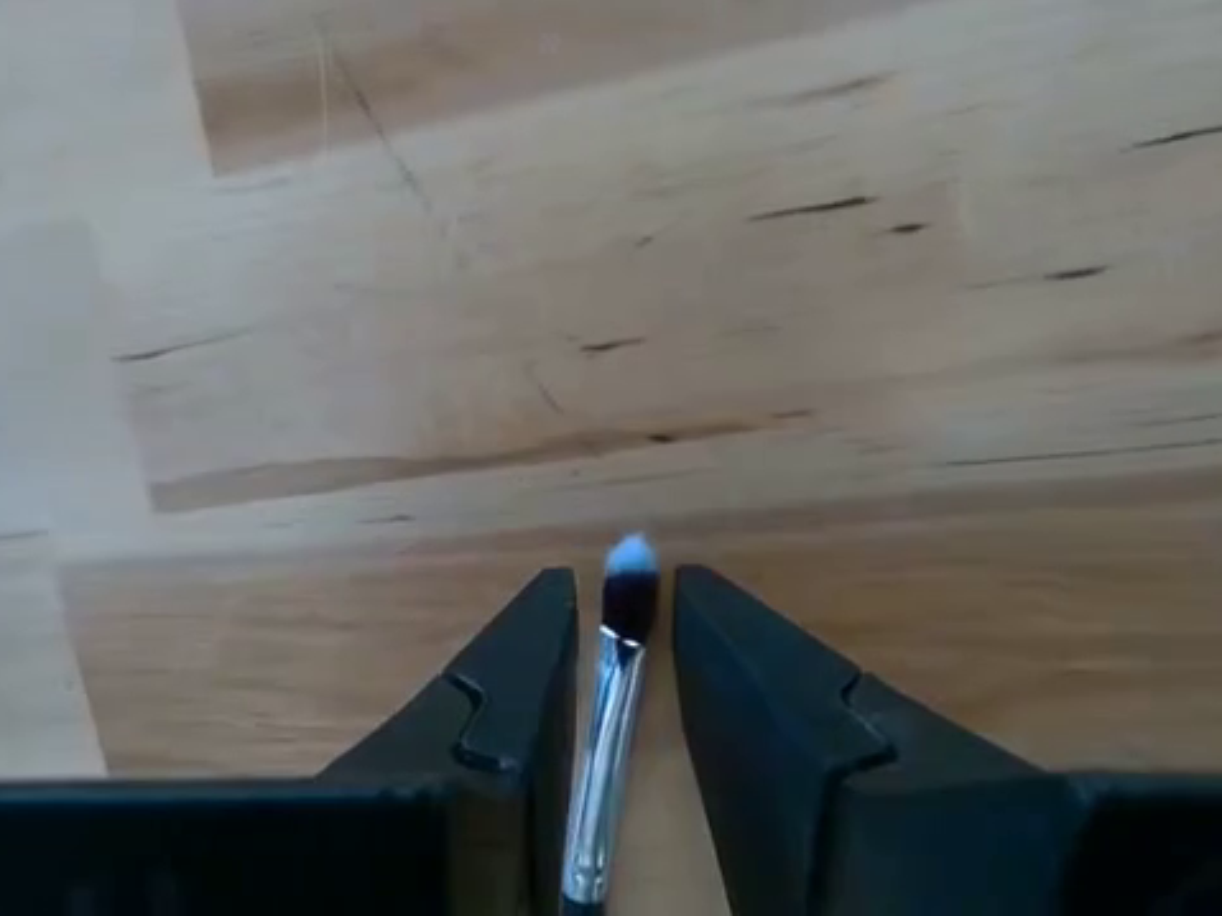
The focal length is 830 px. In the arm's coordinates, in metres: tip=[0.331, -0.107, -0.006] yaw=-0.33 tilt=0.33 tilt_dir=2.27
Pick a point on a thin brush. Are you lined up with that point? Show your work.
Thin brush: pixel (611, 738)
Going straight down, the gripper lands at: (636, 589)
Gap right in the image ≈ -0.003 m
Gap up in the image ≈ -0.022 m
Image right, in the arm's axes = (cos(yaw), sin(yaw)) = (cos(-0.33), sin(-0.33)) = (0.946, -0.324)
Image up, in the arm's axes = (-sin(yaw), cos(yaw)) = (0.324, 0.946)
Move = gap right · image right + gap up · image up = -0.003 · (0.946, -0.324) + (-0.022) · (0.324, 0.946) = (-0.010, -0.020) m
Target = tip + move = (0.331, -0.107) + (-0.010, -0.020) = (0.321, -0.127) m
Distance to move = √((-0.010)² + (-0.020)²) = 0.022 m
Lined up (within 0.02 m)? 0.022 ≥ 0.02, so no
